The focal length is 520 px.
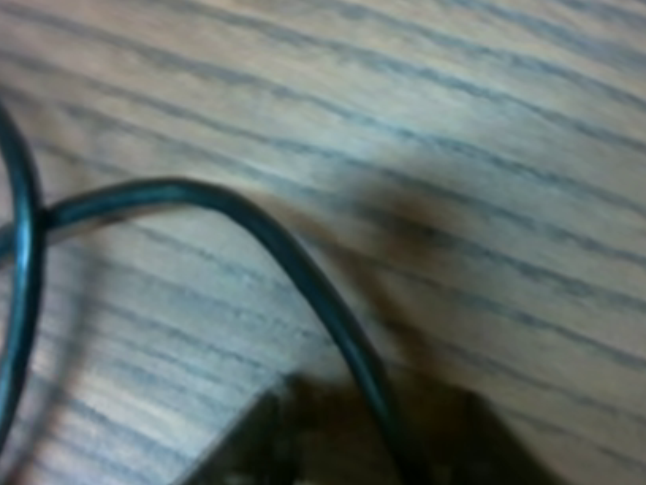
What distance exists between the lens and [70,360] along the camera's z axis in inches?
4.28

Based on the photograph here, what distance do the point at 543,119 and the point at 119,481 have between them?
4.34 inches

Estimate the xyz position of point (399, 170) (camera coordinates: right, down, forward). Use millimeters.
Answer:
(15, -14, 101)

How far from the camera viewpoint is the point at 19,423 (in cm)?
11.0

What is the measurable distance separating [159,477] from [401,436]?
0.159ft

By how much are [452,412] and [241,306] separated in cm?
4.6

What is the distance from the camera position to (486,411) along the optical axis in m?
0.080

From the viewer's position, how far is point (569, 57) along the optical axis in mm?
96

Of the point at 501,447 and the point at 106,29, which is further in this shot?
the point at 106,29

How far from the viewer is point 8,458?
0.362 feet

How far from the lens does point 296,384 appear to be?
0.103 metres

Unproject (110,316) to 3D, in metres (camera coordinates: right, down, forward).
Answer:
(-0.042, 0.015, 0.108)

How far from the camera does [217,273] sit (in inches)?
4.14

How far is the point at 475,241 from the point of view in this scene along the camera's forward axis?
9.9cm

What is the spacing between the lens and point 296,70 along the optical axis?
10.3 centimetres

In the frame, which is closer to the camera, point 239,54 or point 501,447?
point 501,447

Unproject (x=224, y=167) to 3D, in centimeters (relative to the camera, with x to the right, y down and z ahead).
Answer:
(-1.9, -1.5, 10.5)

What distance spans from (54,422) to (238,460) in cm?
5.9

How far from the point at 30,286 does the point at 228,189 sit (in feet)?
0.138

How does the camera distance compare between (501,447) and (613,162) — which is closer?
(501,447)

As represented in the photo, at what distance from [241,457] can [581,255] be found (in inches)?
2.82
